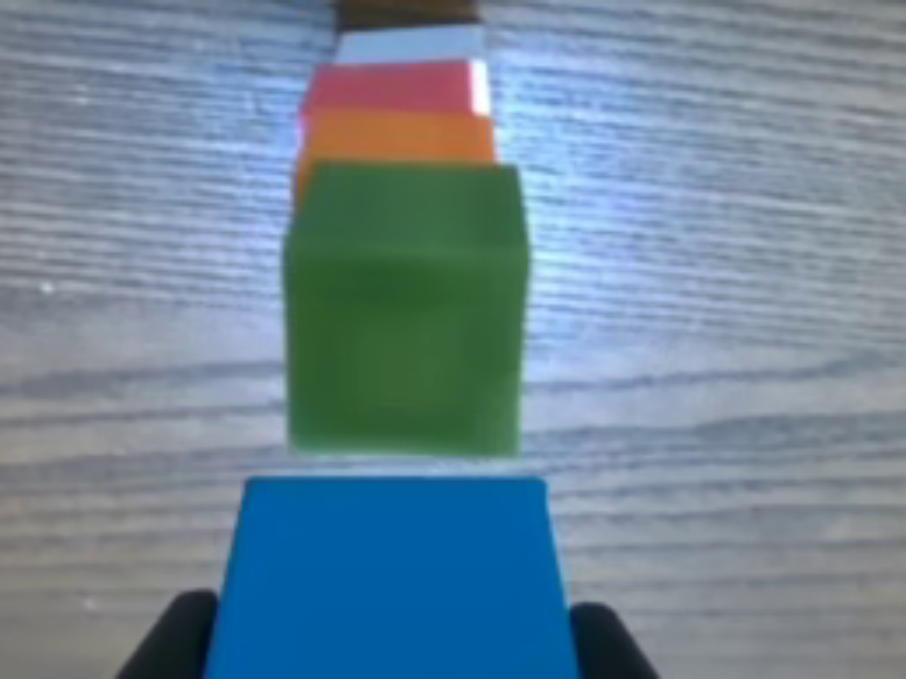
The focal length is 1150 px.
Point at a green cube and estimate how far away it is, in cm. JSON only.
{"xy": [404, 246], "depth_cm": 12.5}
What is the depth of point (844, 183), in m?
0.22
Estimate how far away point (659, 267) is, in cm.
23.1
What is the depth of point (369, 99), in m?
0.17
